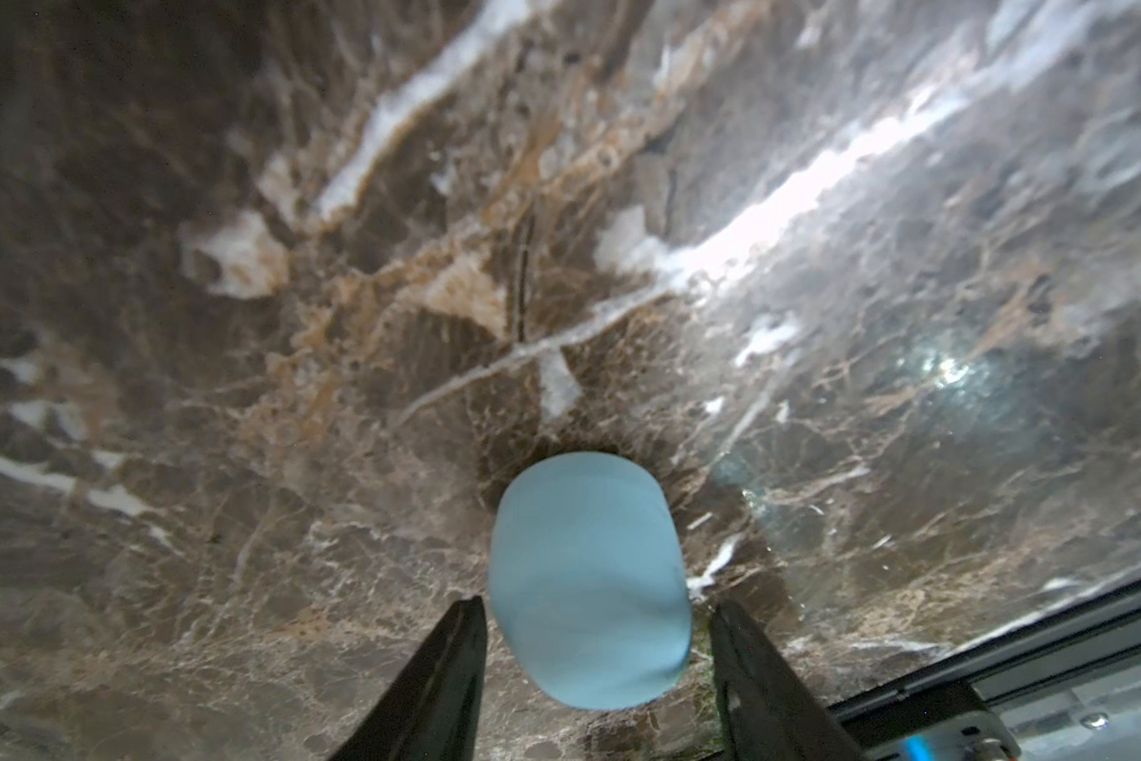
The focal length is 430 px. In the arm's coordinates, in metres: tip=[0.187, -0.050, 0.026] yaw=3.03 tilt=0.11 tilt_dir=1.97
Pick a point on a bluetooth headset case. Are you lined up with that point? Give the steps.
Bluetooth headset case: at (586, 527)
Spot straight below the gripper: (591, 546)
Offset right in the picture: about -0.002 m
Offset up in the picture: about 0.029 m
Picture right, in the arm's axes = (cos(yaw), sin(yaw)) = (cos(3.03), sin(3.03)) = (-0.994, 0.111)
Picture up, in the arm's axes = (-sin(yaw), cos(yaw)) = (-0.111, -0.994)
Move = offset right * picture right + offset up * picture up = -0.002 * (-0.994, 0.111) + 0.029 * (-0.111, -0.994) = (-0.001, -0.029) m
New position = tip + move = (0.187, -0.050) + (-0.001, -0.029) = (0.186, -0.079) m
Length of the move = sqrt((-0.001)^2 + (-0.029)^2) = 0.029 m
Lined up (within 0.02 m)? 0.029 >= 0.02, so no
